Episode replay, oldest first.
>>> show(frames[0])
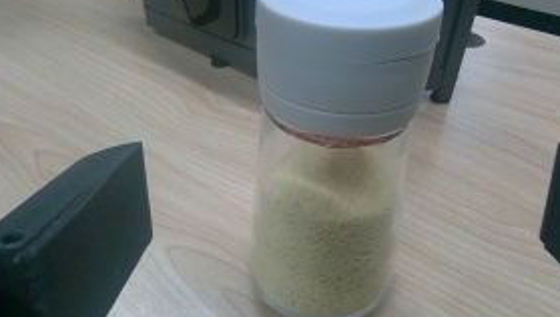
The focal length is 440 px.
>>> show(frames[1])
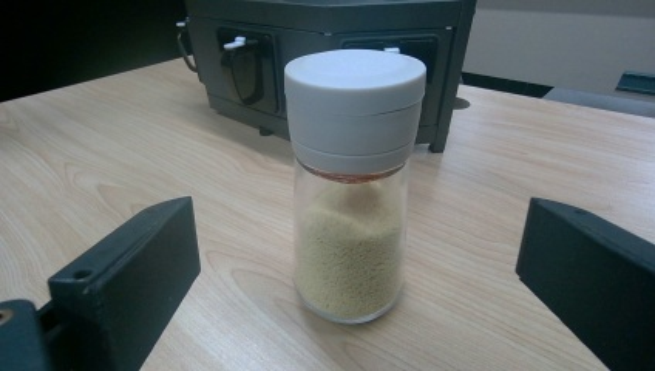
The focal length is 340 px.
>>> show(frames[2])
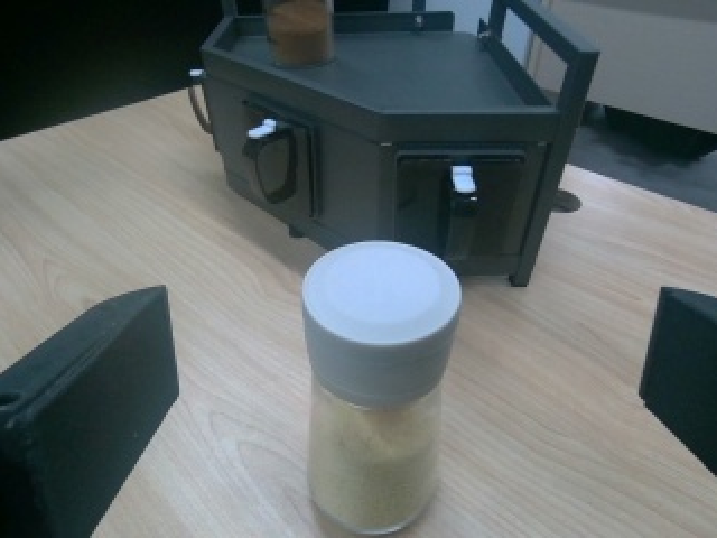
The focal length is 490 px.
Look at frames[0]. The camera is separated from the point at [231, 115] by three hundred seventy-eight millimetres.
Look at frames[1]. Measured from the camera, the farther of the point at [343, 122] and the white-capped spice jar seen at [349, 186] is the white-capped spice jar seen at [349, 186].
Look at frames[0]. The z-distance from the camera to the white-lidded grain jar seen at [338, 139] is one hundred fifty-six millimetres.
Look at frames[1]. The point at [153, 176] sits three hundred seventy-five millimetres from the camera.
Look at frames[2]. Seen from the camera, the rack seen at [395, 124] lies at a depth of three hundred forty-three millimetres.
